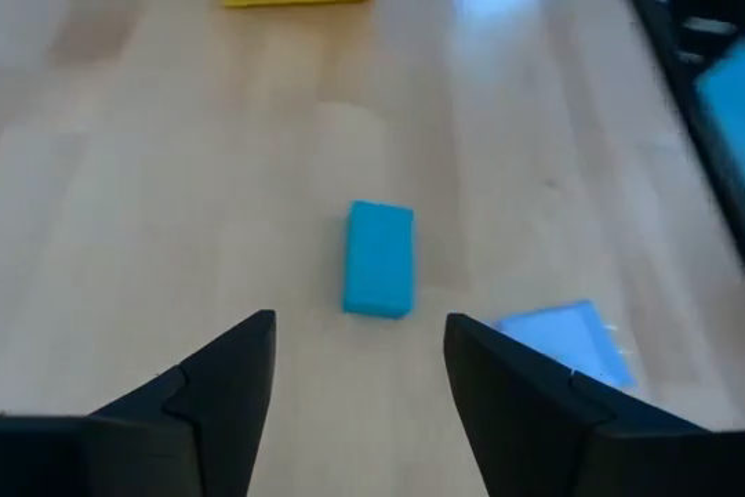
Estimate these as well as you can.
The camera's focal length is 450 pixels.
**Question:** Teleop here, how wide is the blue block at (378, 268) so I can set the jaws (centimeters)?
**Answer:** roughly 3.6 centimeters

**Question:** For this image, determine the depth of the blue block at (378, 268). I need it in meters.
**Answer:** roughly 0.234 meters

